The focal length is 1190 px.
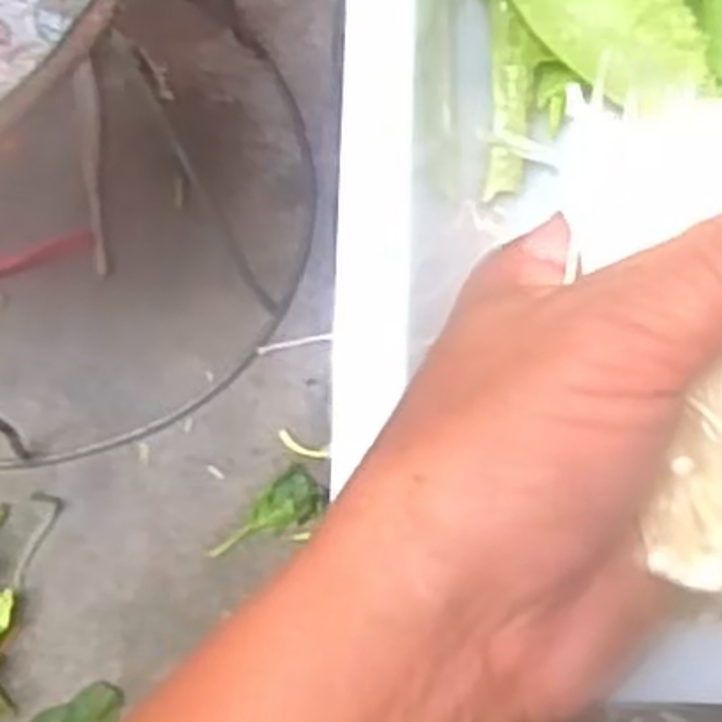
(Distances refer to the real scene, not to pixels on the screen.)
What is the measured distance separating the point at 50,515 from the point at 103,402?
3.12 inches

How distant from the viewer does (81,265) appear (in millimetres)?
799

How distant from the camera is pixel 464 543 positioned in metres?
0.207

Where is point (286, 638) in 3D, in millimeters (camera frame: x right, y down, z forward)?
(-14, 51, 215)

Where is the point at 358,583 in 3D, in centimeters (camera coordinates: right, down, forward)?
(0.0, 4.0, 21.3)

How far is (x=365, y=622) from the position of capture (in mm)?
212

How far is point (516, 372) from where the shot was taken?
0.680 ft

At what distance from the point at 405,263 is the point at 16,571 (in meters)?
0.514

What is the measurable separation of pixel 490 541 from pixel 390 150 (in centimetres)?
13.0

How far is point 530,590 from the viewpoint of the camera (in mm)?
209

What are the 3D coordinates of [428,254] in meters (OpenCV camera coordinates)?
(0.017, -0.027, 0.304)

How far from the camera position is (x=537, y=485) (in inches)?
7.99

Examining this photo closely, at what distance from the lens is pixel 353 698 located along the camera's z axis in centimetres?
21.0

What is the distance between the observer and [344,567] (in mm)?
215

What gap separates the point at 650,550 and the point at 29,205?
2.219ft

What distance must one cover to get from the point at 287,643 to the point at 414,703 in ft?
0.083

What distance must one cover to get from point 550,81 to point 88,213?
47.3 cm

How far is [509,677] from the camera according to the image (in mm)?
214
